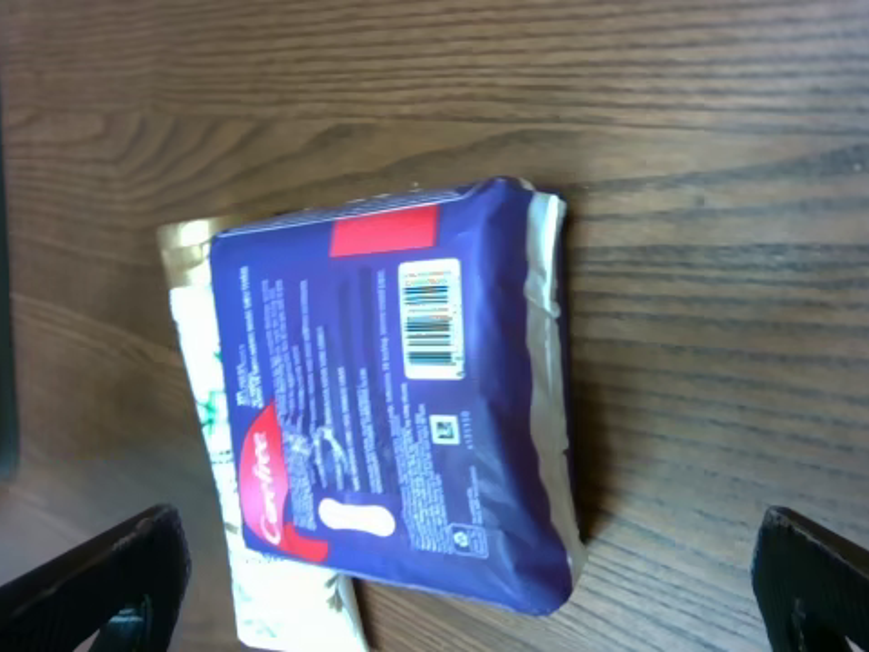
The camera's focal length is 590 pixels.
- Looking at the image, how far left or right of the fingertips is the packet at x=390, y=308 (centimeters)?
- 2.2 cm left
- What distance along the pointing axis separates the jaws from the packet at x=390, y=308 (centimeters)?
- About 8.2 cm
